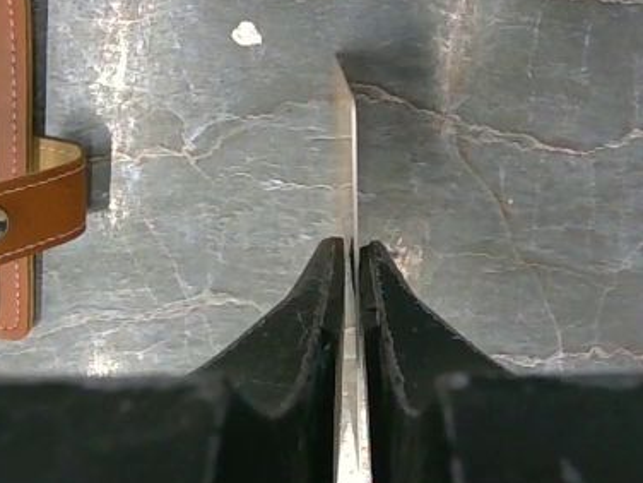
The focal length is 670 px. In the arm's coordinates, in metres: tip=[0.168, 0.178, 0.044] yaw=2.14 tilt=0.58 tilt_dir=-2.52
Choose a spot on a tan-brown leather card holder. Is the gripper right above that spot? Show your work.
Tan-brown leather card holder: pixel (33, 194)
Spot straight below the gripper: (354, 202)
Error right in the image ≈ -0.077 m
Error up in the image ≈ 0.010 m
Image right, in the arm's axes = (cos(yaw), sin(yaw)) = (cos(2.14), sin(2.14)) = (-0.539, 0.842)
Image up, in the arm's axes = (-sin(yaw), cos(yaw)) = (-0.842, -0.539)
Move = error right × image right + error up × image up = -0.077 × (-0.539, 0.842) + 0.010 × (-0.842, -0.539) = (0.033, -0.070) m
Target = tip + move = (0.168, 0.178) + (0.033, -0.070) = (0.201, 0.108) m
Distance to move = √(0.033² + (-0.070)²) = 0.077 m
Lined up (within 0.02 m)? 0.077 ≥ 0.02, so no
